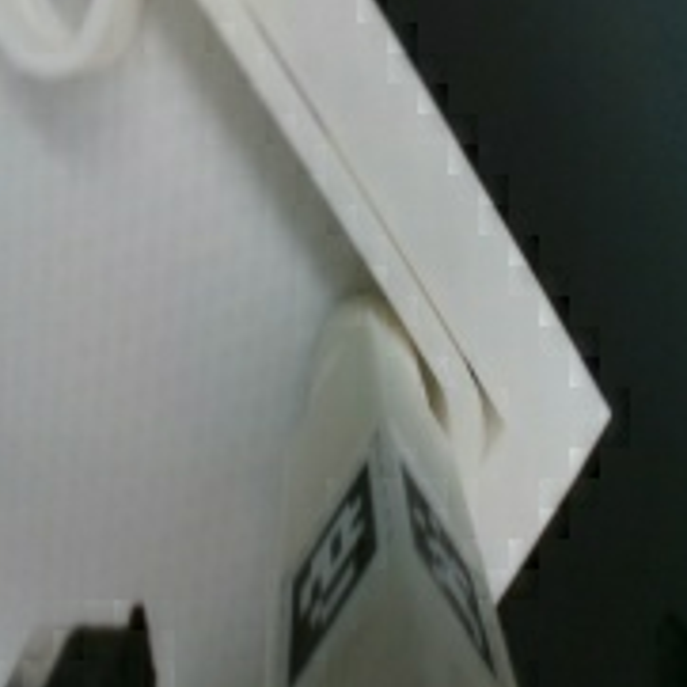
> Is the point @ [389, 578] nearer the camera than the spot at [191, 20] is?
Yes.
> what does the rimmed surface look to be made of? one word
Plastic
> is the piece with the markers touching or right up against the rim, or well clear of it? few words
right up against the rim
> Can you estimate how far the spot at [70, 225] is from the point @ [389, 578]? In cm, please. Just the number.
12.7
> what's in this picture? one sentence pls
A pale, round-tipped piece with black-and-white markers on two faces sits against the raised rim of a white tray-like surface, with a dark background to the right.
